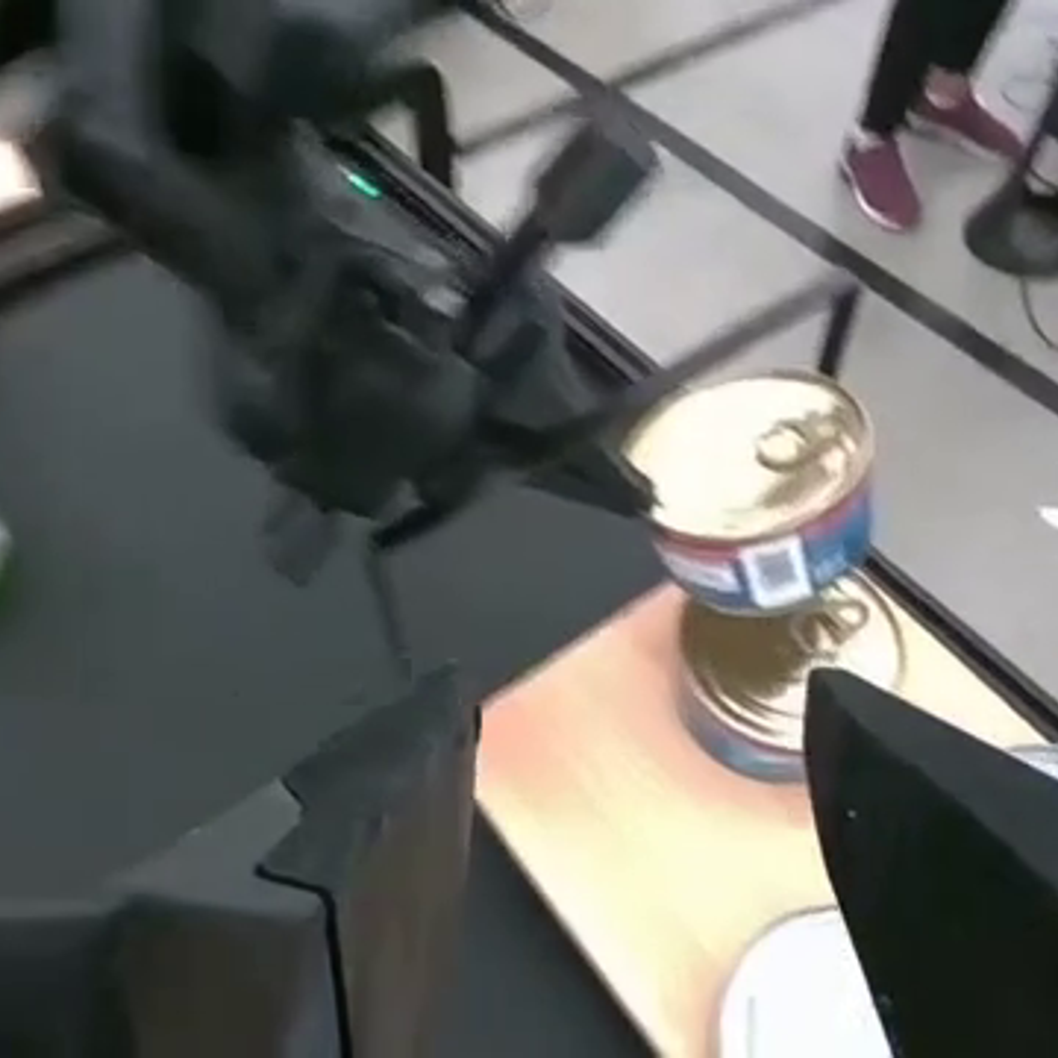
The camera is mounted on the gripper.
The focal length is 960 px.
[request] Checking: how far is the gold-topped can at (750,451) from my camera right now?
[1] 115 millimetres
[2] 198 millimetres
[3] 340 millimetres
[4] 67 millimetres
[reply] [3] 340 millimetres
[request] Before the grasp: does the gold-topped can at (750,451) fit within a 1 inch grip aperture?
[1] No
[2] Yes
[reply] [1] No
